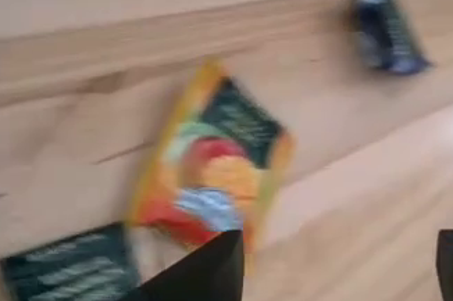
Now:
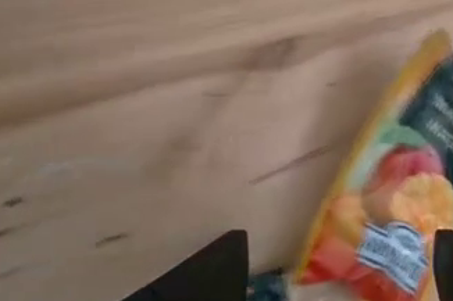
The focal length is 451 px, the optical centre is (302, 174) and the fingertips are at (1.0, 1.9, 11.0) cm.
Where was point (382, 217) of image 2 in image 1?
[195, 183]
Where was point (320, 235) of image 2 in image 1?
[146, 194]
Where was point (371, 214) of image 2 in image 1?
[185, 180]
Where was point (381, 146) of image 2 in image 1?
[186, 136]
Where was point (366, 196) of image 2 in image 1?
[179, 169]
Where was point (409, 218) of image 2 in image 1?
[218, 185]
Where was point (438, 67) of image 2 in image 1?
[220, 83]
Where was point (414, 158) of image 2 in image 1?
[217, 145]
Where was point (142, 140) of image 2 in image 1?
[13, 135]
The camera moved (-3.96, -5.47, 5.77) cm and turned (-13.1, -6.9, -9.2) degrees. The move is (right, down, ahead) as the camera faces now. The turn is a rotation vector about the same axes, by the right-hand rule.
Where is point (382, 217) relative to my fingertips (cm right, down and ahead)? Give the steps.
In image 1: (195, 183)
Lens distortion: small
With the camera's turn undone = (195, 183) rotated by (13.1, 6.9, 9.2) degrees = (257, 67)
Disparity in y = 67 − 217 = -150 px
Pixels from centre = 67 − 174 = -107 px
Depth = (focal length × move down − pixels from centre × move ahead) ÷ disparity = (451 × (-5.47) − (-107) × 5.77) ÷ (-150) = (-2466.97 − (-617.39)) ÷ (-150) = -1849.58 ÷ (-150) = 12.3 cm
Right of the camera = (x − centre x) × depth ÷ focal length = (382 − 302) × 12.3 ÷ 451 = 2.2 cm
Down from the camera = (y − centre y) × depth ÷ focal length = (217 − 174) × 12.3 ÷ 451 = 1.2 cm
Offset = (right, down, depth) − fingertips = (2.2, 1.2, 12.3) − (1.0, 1.9, 11.0) = (1.2, -0.7, 1.3) cm
Between the fingers? no
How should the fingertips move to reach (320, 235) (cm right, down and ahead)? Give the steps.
In image 1: (146, 194)
Lens distortion: small
With the camera's turn undone = (146, 194) rotated by (13.1, 6.9, 9.2) degrees = (209, 70)
Disparity in y = 70 − 235 = -165 px
Pixels from centre = 70 − 174 = -104 px
Depth = (focal length × move down − pixels from centre × move ahead) ÷ disparity = (451 × (-5.47) − (-104) × 5.77) ÷ (-165) = (-2466.97 − (-600.08)) ÷ (-165) = -1866.89 ÷ (-165) = 11.3 cm
Right of the camera = (x − centre x) × depth ÷ focal length = (320 − 302) × 11.3 ÷ 451 = 0.5 cm
Down from the camera = (y − centre y) × depth ÷ focal length = (235 − 174) × 11.3 ÷ 451 = 1.5 cm
Offset = (right, down, depth) − fingertips = (0.5, 1.5, 11.3) − (1.0, 1.9, 11.0) = (-0.5, -0.4, 0.3) cm
Between the fingers? yes
